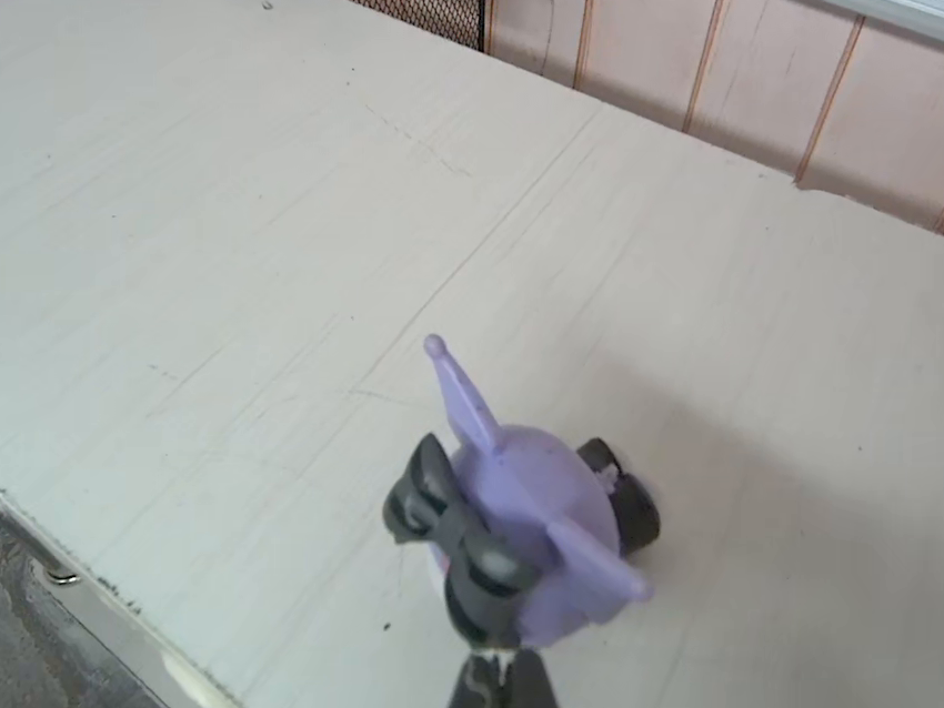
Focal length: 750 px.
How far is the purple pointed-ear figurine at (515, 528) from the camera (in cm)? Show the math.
Actual span ≈ 4.1 cm
Opposite edges: (411, 462), (631, 602)
Span in the image = √((631 − 411)² + (602 − 462)²) = 261 px
Depth = focal length × actual span / span in the image = 750 × 4.1 / 261 = 11.8 cm
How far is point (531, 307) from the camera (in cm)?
20.0
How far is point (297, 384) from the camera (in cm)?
18.1
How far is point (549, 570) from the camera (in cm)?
11.5
